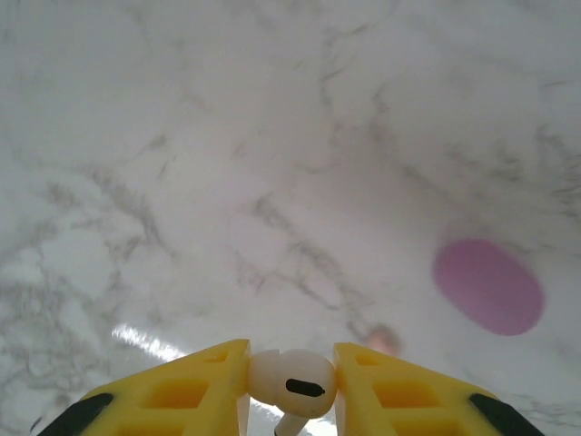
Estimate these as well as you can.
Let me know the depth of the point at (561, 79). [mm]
The point at (561, 79) lies at roughly 218mm from the camera.
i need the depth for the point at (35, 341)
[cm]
Relative to the camera, the point at (35, 341) sits at a depth of 24.8cm.
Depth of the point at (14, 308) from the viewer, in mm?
The estimated depth of the point at (14, 308) from the camera is 251mm.
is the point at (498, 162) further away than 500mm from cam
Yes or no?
No.
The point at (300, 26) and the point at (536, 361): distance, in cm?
The vector from the point at (300, 26) to the point at (536, 361) has a length of 25.7cm.
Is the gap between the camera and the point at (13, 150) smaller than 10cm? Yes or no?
No.
